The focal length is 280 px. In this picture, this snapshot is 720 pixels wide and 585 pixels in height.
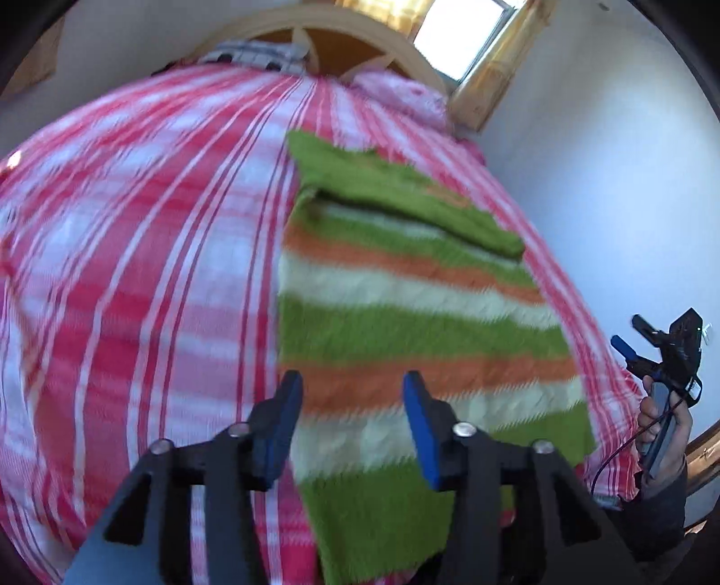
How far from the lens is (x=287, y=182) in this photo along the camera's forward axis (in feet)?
0.969

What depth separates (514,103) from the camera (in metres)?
1.468

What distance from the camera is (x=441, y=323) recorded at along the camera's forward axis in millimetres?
241

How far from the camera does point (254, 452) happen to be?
69 millimetres

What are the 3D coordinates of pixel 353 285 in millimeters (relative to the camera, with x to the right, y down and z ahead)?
(1, -17, 224)

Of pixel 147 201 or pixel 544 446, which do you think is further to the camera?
pixel 147 201

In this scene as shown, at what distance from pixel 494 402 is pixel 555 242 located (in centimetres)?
152.0

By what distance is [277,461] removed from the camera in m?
0.071

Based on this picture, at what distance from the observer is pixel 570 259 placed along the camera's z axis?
1.126 m

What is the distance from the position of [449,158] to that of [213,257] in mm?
825

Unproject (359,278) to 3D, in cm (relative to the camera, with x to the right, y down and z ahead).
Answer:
(0.6, -2.3, 23.1)

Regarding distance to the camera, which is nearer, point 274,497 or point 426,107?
point 274,497

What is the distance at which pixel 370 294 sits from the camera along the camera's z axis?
22.6 centimetres

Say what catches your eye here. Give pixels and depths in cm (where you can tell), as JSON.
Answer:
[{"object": "arched headboard", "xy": [360, 49]}, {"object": "bed", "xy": [134, 251], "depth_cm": 16.9}, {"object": "striped sweater", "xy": [405, 324], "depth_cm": 22.2}]

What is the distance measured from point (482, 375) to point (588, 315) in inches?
18.94

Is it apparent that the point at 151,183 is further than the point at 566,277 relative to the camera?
No

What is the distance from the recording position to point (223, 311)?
17.8 centimetres

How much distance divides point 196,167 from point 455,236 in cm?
33.9
